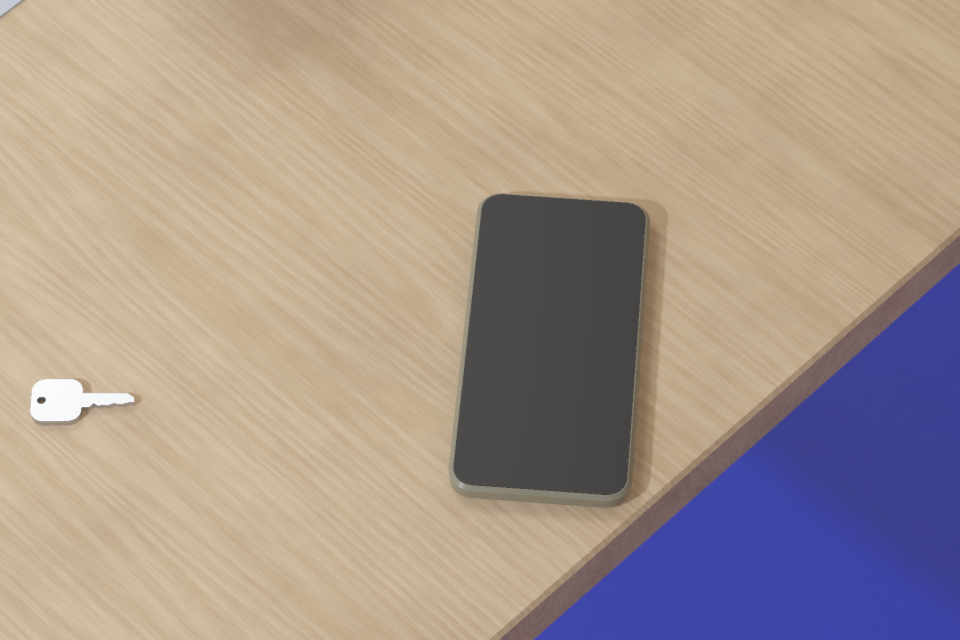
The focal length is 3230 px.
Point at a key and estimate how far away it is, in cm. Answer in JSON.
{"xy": [69, 402], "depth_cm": 134.4}
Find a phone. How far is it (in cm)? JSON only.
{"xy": [551, 351], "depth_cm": 135.4}
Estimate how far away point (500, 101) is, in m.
1.446
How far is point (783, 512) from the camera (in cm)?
219.9
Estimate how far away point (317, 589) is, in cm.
129.5
